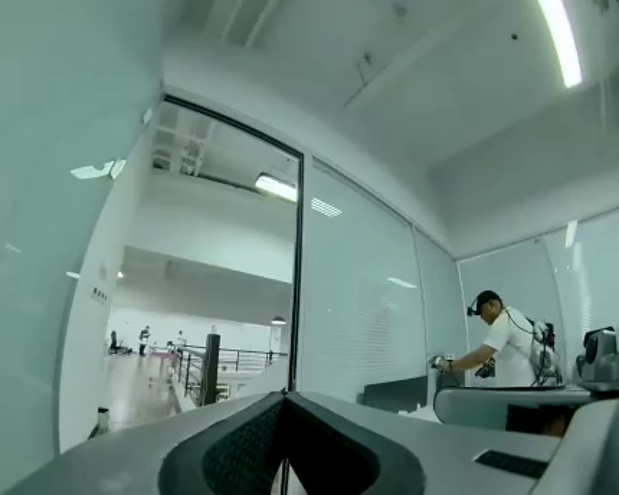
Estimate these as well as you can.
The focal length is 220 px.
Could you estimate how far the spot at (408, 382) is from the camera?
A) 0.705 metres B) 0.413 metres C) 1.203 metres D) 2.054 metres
C
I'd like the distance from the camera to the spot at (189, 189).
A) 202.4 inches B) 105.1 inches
B
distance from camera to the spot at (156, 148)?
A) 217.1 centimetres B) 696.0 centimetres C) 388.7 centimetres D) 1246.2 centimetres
A
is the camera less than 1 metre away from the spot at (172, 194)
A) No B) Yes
A
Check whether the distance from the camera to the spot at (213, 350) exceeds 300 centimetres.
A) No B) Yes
A
